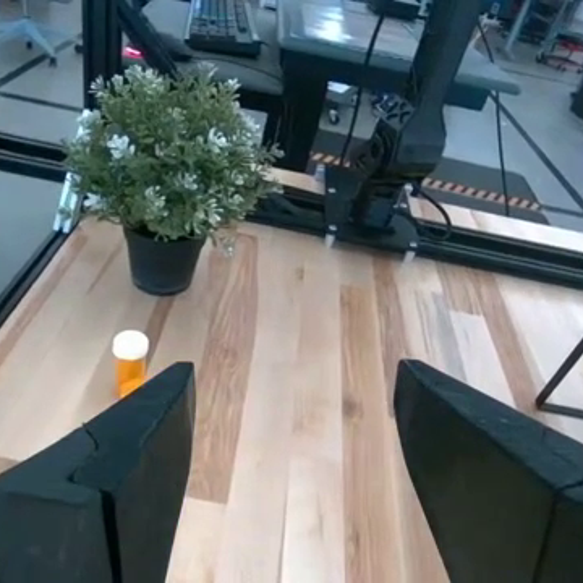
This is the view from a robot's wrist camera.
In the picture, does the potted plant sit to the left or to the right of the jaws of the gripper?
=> Left.
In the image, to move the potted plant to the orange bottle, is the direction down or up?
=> Down.
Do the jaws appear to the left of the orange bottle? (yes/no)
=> No.
